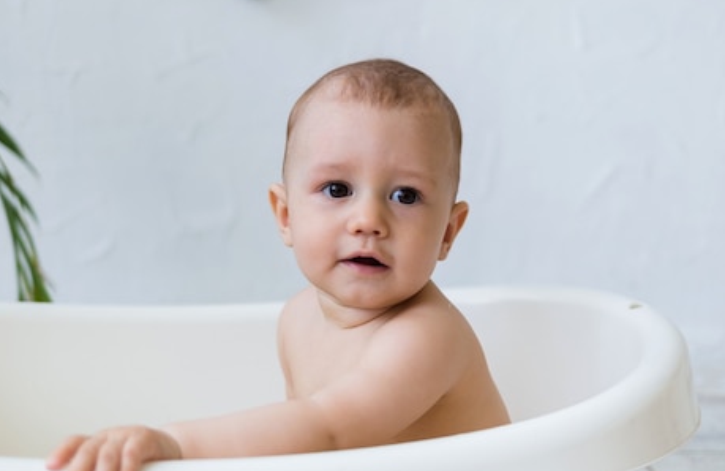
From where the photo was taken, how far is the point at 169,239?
6.91 ft

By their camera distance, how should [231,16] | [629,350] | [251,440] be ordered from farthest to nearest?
[231,16], [629,350], [251,440]

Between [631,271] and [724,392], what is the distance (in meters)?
0.34

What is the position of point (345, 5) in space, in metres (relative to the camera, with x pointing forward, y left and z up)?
(2.02, 0.03, 0.41)

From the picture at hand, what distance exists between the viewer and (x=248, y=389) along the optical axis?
1.41 meters

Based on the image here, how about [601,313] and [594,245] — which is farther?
[594,245]

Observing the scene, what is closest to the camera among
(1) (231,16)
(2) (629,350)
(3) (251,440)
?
(3) (251,440)

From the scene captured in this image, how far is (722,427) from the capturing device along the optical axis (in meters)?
1.78

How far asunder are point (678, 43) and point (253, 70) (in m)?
0.77

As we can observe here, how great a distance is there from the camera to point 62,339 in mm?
1359

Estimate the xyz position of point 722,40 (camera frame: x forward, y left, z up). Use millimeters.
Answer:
(2098, -653, 354)

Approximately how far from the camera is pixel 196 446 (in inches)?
33.5

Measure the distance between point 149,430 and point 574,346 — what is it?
0.66m

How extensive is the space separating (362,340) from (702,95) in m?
1.28

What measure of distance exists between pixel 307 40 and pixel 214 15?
0.17m

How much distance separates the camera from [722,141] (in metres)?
2.13

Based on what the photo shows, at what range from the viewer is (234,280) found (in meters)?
2.14

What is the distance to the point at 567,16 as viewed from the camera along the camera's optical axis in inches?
80.8

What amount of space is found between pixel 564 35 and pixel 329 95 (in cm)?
115

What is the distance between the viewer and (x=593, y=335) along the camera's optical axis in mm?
1291

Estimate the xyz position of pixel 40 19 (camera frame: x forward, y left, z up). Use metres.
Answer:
(2.00, 0.57, 0.38)

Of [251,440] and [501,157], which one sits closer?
[251,440]

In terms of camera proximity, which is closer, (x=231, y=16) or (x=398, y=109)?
(x=398, y=109)
